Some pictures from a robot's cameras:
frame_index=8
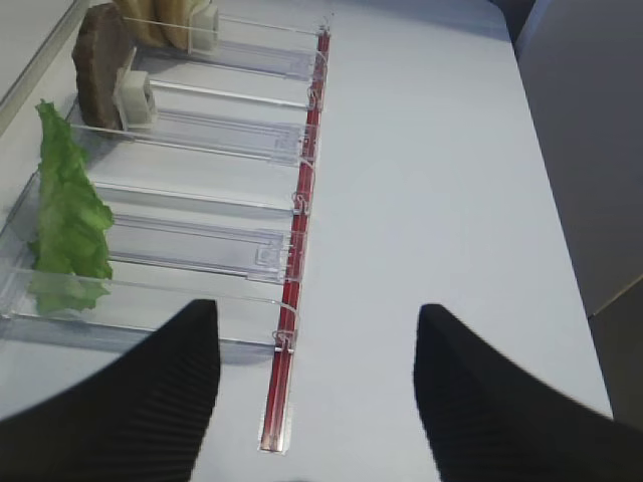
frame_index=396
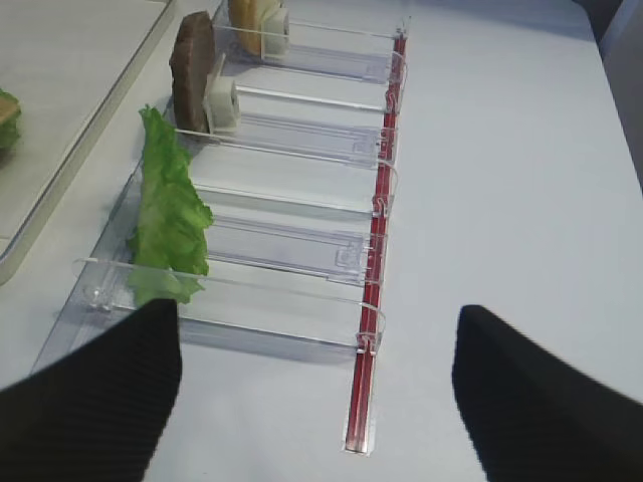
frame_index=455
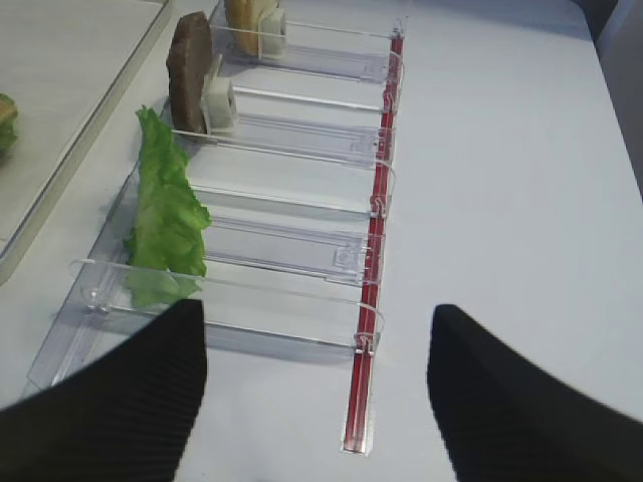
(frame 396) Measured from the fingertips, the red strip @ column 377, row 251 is 9 in away.
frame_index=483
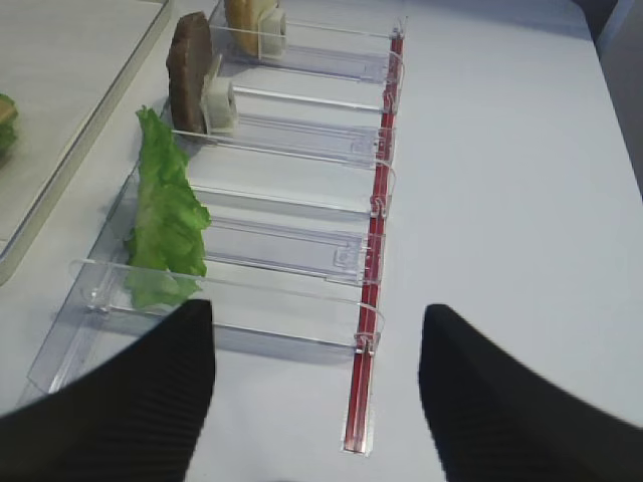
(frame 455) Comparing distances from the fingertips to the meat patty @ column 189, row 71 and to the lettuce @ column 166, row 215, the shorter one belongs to the lettuce.
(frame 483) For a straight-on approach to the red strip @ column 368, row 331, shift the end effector 1 in right and 4 in down.
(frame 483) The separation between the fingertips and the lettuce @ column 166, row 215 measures 7 in.
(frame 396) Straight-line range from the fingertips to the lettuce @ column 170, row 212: 7 in.
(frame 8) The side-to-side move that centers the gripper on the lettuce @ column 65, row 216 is 5 in left.
